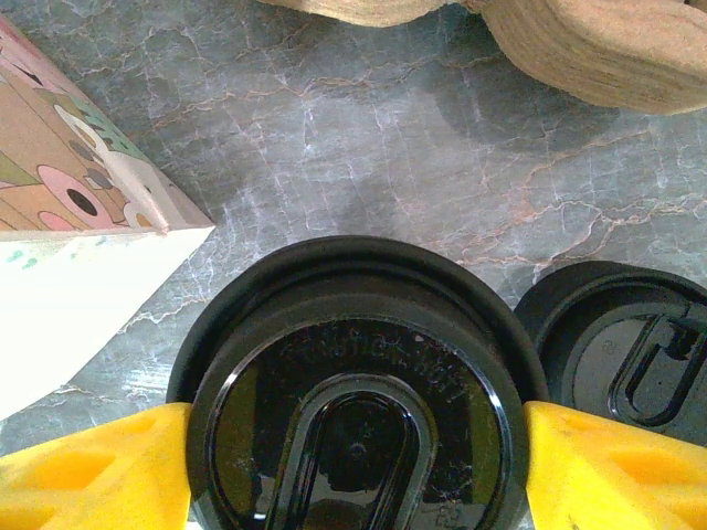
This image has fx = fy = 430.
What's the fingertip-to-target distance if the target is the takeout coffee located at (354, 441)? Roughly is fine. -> 5 millimeters
